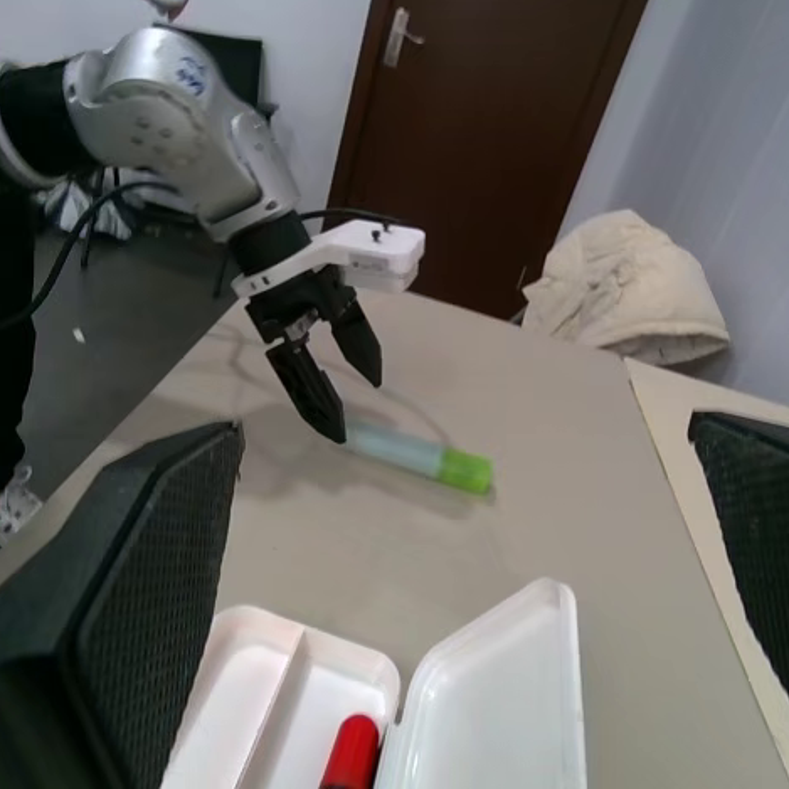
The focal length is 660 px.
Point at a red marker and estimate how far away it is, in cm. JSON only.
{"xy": [352, 762], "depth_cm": 24.2}
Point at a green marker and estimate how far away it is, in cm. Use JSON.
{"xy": [465, 470], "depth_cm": 43.8}
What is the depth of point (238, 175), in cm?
35.3
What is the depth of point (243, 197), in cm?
36.0
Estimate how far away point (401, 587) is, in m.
0.354
